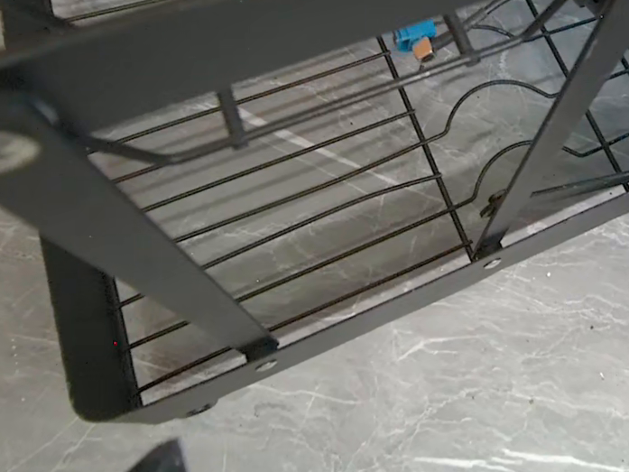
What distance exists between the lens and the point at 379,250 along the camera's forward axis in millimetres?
315

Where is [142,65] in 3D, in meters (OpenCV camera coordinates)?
(-0.019, -0.019, 0.078)

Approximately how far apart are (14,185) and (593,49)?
0.325 ft

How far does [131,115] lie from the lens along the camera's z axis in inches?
3.35

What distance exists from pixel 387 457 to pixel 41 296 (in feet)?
0.564

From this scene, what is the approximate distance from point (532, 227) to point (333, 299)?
10.7 centimetres

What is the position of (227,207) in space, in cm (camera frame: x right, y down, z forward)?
(-3.9, -1.6, 33.0)

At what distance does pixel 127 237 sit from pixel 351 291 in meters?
0.206

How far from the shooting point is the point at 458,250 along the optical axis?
0.308m

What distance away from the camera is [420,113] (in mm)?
330

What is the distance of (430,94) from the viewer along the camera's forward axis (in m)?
0.333

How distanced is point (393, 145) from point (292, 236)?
2.64 inches

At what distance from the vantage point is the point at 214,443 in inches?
12.02

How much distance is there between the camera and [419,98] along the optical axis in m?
0.332

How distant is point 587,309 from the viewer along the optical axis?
0.976 ft

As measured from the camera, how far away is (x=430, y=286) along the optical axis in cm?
28.5

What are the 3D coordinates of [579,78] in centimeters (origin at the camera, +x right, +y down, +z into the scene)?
(5.8, -3.2, 12.4)

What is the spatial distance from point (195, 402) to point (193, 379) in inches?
1.24
